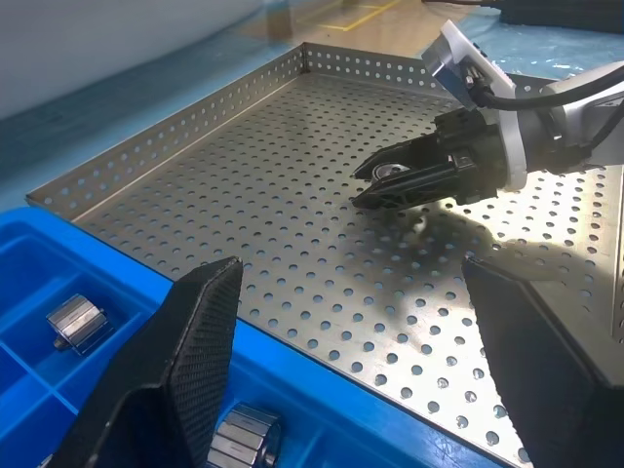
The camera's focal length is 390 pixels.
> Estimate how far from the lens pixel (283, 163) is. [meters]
Depth: 0.378 m.
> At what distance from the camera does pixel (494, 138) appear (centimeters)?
The depth is 24.7 cm.
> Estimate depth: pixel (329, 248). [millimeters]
286 mm or so.
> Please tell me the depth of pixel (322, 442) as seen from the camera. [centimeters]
It's roughly 15.6 cm from the lens.
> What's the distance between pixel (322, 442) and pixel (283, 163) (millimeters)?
Straight line: 274 mm.
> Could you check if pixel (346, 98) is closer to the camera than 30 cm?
no
